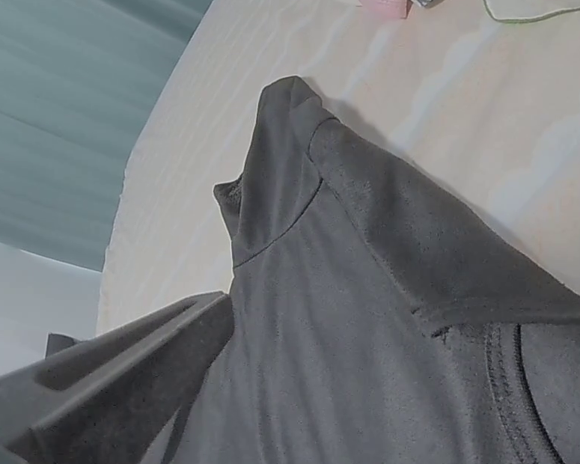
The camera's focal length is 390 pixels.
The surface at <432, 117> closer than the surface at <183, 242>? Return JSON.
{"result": true}
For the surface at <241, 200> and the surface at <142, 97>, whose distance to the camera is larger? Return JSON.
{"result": "surface at <142, 97>"}
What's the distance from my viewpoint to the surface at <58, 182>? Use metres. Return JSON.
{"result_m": 2.064}
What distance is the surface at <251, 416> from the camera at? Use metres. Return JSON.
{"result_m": 0.273}
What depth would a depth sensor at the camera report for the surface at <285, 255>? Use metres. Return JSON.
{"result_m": 0.275}
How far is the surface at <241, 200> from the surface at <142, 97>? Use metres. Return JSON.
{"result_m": 1.599}
